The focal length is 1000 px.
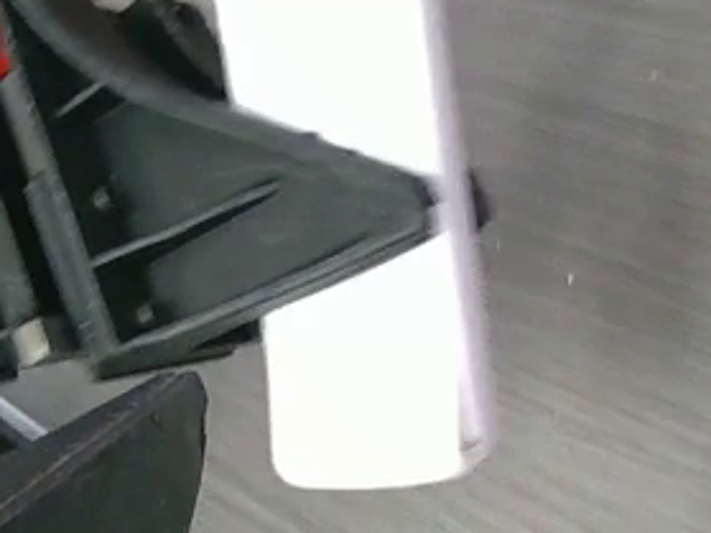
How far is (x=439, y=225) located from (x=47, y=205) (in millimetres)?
92

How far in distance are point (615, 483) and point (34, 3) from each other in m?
0.232

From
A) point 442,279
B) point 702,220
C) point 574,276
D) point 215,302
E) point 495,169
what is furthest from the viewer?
point 495,169

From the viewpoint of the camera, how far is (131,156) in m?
0.247

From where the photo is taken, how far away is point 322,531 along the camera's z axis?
417 millimetres

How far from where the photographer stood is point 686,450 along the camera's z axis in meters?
0.323

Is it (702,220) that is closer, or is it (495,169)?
(702,220)

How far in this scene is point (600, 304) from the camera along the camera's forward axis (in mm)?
349

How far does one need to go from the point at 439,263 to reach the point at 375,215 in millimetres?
17

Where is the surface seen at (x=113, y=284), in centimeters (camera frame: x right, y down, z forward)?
(-5.4, 0.4, 23.8)

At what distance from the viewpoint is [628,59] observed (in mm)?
353

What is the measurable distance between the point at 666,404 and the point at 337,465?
0.489 feet

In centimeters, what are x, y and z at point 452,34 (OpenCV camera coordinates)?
(4.0, -9.4, 40.4)

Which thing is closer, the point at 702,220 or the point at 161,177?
the point at 161,177

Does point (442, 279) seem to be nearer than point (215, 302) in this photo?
Yes

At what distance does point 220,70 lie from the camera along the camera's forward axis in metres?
0.277

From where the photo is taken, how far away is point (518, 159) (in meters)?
0.378

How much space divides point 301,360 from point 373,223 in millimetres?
39

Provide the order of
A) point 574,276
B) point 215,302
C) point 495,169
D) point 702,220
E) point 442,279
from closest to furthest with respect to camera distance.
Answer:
point 442,279, point 215,302, point 702,220, point 574,276, point 495,169

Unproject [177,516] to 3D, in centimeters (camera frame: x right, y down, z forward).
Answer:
(-2.5, 3.5, 14.4)

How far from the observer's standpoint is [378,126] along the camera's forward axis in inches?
8.76

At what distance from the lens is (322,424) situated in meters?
0.230

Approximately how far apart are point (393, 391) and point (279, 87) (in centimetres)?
7.5
